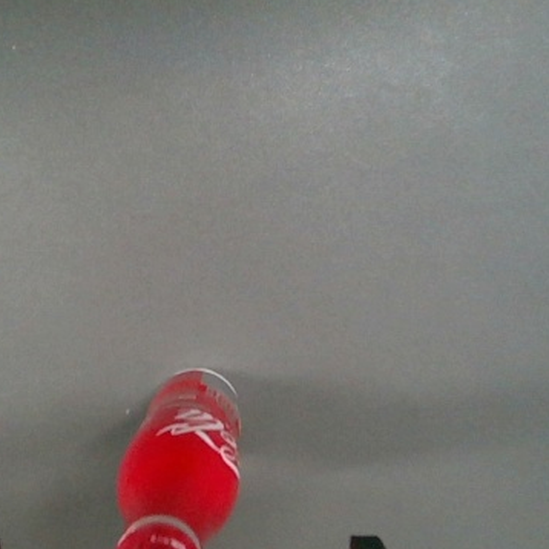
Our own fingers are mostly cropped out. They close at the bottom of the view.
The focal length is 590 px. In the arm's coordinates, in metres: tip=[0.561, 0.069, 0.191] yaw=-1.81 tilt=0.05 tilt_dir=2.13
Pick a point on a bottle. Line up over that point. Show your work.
Bottle: at (177, 474)
Spot straight below the gripper: (186, 461)
Error right in the picture ≈ -0.004 m
Error up in the picture ≈ -0.002 m
Picture right, in the arm's axes = (cos(yaw), sin(yaw)) = (cos(-1.81), sin(-1.81)) = (-0.237, -0.972)
Picture up, in the arm's axes = (-sin(yaw), cos(yaw)) = (0.972, -0.237)
Move = error right × picture right + error up × picture up = -0.004 × (-0.237, -0.972) + (-0.002) × (0.972, -0.237) = (-0.001, 0.004) m
New position = tip + move = (0.561, 0.069) + (-0.001, 0.004) = (0.560, 0.073) m
Length of the move = √((-0.001)² + 0.004²) = 0.004 m
Lined up before the move (within 0.02 m)? 0.004 < 0.02, so yes
